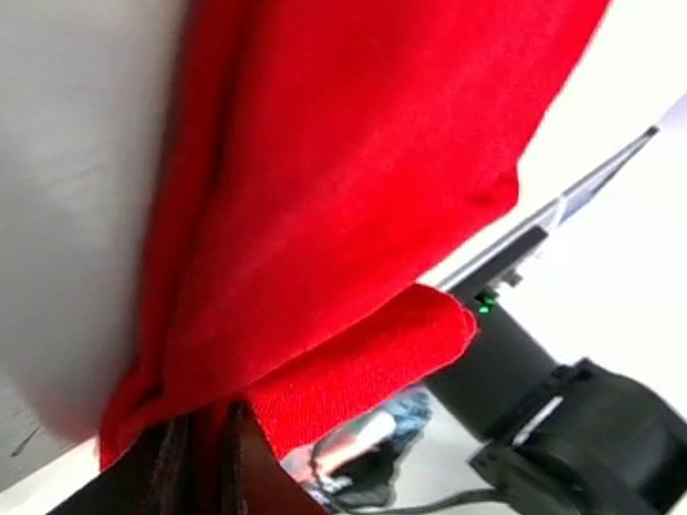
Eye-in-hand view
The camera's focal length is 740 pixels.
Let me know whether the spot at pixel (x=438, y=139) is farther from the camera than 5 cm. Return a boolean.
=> True
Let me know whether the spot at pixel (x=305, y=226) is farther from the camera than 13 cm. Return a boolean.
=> False
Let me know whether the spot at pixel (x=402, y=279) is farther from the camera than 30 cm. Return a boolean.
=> False
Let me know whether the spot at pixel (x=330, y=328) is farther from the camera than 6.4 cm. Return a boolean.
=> True
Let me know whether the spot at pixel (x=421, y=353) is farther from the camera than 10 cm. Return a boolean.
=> True
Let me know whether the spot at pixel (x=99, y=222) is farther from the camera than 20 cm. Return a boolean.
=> False
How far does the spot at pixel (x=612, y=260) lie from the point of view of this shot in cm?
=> 68.3
